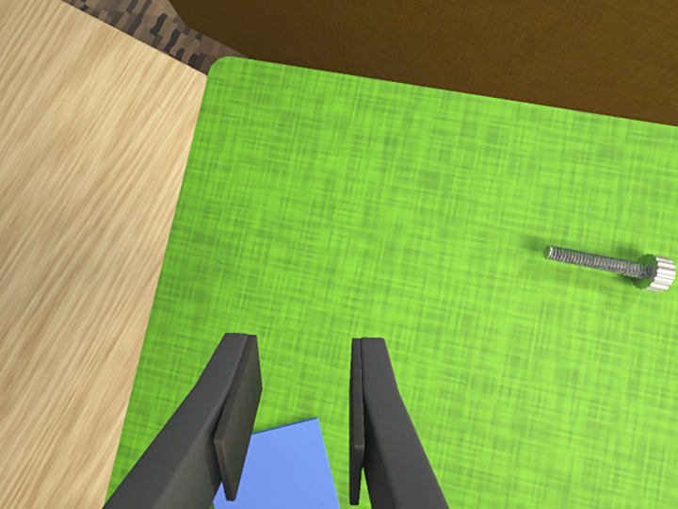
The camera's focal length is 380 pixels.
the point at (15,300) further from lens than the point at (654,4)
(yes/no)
No
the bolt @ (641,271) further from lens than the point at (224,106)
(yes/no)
No
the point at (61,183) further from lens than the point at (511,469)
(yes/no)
Yes
